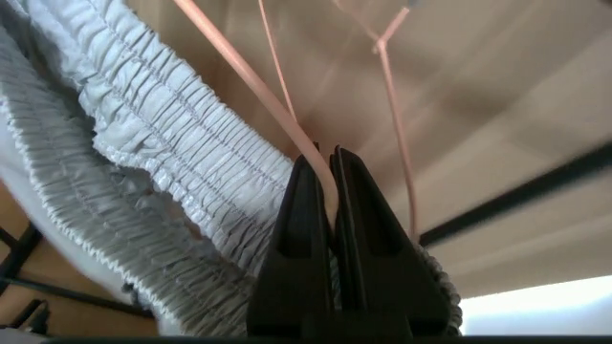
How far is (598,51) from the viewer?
0.43m

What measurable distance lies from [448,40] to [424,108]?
5.65 inches

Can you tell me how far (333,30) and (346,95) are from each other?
0.426 ft

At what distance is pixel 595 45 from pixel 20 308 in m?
1.29

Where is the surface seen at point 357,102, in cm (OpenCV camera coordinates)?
(9.7, -12.8, 56.4)

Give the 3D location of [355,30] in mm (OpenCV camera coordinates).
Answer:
(73, -203, 438)

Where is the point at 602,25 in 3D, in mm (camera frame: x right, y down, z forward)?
(390, -193, 398)

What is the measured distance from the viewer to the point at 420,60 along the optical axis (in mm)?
463

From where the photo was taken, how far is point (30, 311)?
2.535ft

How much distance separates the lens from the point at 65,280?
0.82 metres

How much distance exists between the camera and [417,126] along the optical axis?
1.948ft

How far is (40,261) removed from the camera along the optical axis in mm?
822

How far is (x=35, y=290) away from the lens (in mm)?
795

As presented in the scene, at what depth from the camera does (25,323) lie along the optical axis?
29.65 inches

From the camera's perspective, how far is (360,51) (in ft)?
1.53

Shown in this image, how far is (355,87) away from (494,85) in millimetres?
223

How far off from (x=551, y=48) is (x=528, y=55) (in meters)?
0.03
